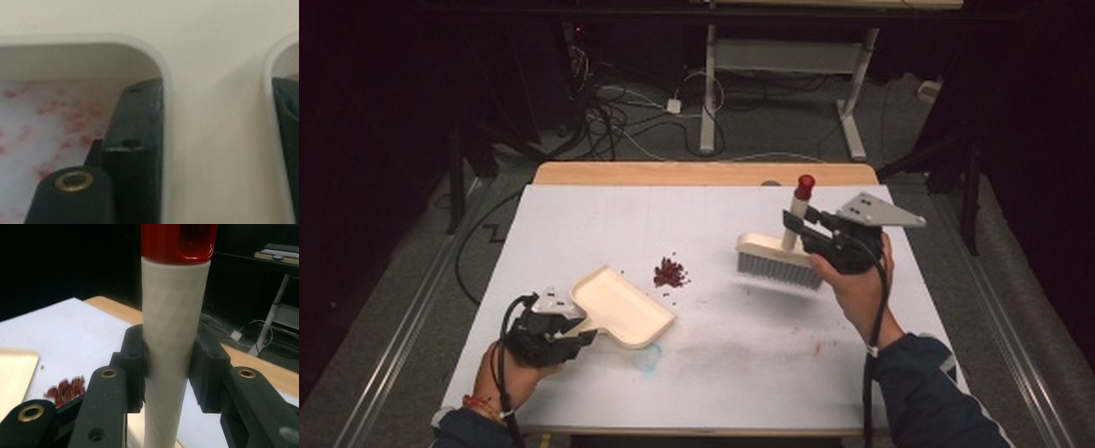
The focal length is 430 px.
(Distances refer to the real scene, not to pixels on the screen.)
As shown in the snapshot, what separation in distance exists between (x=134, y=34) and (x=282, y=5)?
4.2 cm

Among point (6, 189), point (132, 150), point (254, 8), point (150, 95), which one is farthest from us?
point (6, 189)

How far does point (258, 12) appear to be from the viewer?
0.383 feet

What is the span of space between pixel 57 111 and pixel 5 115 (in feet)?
0.058

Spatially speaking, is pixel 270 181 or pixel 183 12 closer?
pixel 270 181

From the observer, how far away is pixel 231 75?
10.7 cm

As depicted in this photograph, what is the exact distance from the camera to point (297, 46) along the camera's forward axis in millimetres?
96

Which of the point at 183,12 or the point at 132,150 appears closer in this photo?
the point at 132,150

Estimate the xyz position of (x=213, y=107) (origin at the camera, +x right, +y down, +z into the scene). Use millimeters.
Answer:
(16, -1, 104)

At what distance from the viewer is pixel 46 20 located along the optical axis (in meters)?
0.121

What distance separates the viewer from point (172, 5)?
0.121 meters

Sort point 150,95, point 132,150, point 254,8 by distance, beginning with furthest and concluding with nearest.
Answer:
point 254,8 > point 150,95 > point 132,150

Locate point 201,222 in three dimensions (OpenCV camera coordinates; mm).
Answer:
(12, 25, 94)

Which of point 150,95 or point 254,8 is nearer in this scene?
point 150,95

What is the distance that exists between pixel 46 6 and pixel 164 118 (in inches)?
2.12

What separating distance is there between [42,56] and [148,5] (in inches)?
1.38

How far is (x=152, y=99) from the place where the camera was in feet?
0.299

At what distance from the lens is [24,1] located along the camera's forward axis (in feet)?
0.411

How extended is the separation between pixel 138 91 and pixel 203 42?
2.7 cm

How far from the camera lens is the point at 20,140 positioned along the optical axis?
0.144 m

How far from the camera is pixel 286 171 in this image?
0.281 feet

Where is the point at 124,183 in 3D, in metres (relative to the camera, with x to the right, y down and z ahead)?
(-0.004, 0.012, 0.073)
